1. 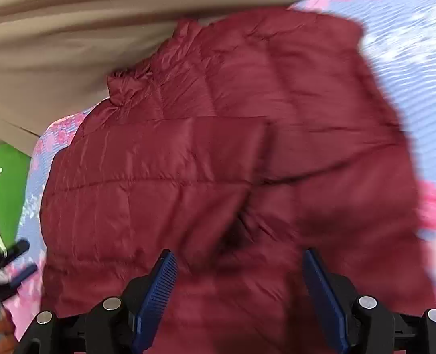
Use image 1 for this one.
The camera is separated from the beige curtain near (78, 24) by 25.5 cm.
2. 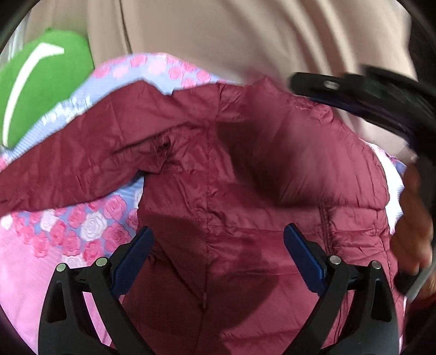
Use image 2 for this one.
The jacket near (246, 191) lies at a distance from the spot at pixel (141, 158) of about 12.8 cm.
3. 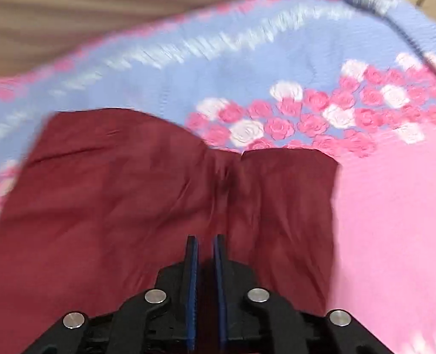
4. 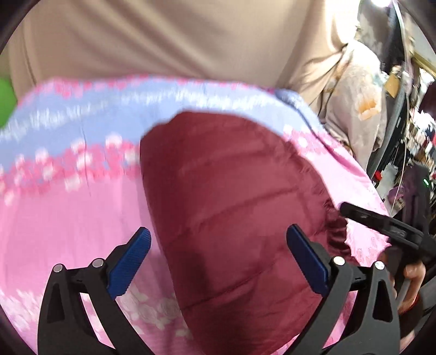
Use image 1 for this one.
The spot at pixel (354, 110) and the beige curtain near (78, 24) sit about 35.0 cm from each other.
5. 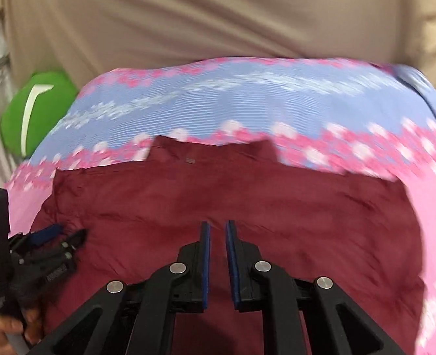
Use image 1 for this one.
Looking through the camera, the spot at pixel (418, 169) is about 12.5 cm away.
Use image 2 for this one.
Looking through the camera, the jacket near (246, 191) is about 19.6 cm away.
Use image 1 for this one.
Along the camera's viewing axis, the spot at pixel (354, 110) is 15.4 cm out.
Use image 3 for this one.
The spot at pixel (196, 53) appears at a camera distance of 37.7 cm.
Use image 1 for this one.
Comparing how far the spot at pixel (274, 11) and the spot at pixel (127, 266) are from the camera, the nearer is the spot at pixel (127, 266).
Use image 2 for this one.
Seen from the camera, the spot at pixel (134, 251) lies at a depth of 8.2 cm.
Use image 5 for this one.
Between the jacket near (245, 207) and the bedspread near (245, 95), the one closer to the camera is the jacket.
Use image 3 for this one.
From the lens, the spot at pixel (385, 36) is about 29.6 cm away.
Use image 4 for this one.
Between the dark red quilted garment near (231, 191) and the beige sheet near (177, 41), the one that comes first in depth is the dark red quilted garment.
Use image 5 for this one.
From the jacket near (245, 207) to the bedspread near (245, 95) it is 28.5 cm.
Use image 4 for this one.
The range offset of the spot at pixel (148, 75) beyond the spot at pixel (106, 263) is 38.1 cm.
